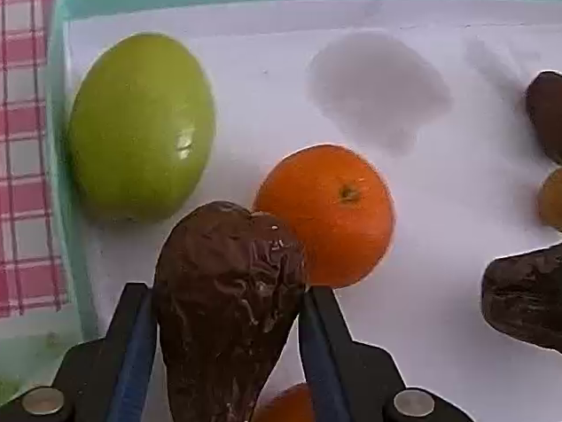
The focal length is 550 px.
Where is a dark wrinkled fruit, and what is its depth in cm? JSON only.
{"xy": [224, 330], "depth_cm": 10.7}
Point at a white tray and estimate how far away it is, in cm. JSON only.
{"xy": [434, 28], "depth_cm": 21.1}
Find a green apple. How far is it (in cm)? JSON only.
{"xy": [142, 137], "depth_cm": 13.0}
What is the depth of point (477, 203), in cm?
17.9
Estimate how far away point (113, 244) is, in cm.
14.9
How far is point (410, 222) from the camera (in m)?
0.170
